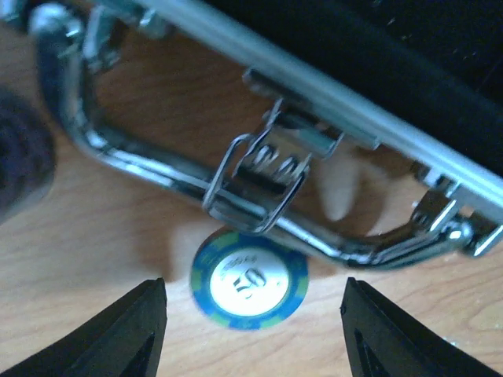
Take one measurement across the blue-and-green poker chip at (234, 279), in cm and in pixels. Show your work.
Physical size ≈ 3.9 cm
Edges: (192, 271), (305, 294)
Size in pixels = sqrt((305 - 192)^2 + (294 - 271)^2) = 115 px
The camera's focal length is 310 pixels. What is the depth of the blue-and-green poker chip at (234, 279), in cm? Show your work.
Depth = focal length * physical size / size in pixels = 310 * 3.9 / 115 = 10.5 cm
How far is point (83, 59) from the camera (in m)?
0.06
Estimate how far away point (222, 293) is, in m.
0.10
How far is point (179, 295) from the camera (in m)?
0.11
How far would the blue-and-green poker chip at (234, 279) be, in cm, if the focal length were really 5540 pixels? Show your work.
Depth = focal length * physical size / size in pixels = 5540 * 3.9 / 115 = 187.9 cm
